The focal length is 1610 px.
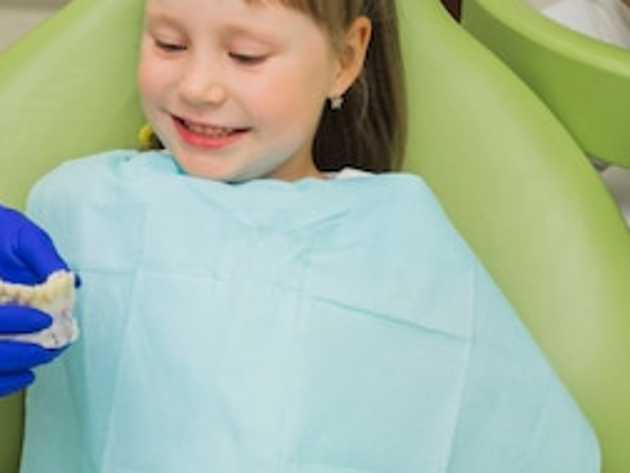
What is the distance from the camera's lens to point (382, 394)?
1156 millimetres

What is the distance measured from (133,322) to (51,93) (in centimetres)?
22

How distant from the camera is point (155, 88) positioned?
1194mm

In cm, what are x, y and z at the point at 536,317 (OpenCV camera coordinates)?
(17, 6, 123)

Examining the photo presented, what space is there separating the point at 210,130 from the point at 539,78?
285 millimetres

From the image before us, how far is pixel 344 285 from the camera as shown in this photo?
46.2 inches

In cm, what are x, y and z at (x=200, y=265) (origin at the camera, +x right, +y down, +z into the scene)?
(-8, 2, 116)

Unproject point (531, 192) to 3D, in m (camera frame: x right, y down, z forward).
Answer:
(0.17, -0.03, 1.25)

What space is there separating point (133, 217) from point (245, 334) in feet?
0.40

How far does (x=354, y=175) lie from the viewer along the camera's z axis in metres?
1.26

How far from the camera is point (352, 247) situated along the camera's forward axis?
3.91 feet

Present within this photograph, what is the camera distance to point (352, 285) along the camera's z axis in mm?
1175

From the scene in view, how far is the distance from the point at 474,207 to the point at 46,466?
389mm

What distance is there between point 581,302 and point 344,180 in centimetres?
20

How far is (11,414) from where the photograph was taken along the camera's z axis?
1.21 metres

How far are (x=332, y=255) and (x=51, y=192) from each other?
21cm

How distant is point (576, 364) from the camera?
1218 millimetres

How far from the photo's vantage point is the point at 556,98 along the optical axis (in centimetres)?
131
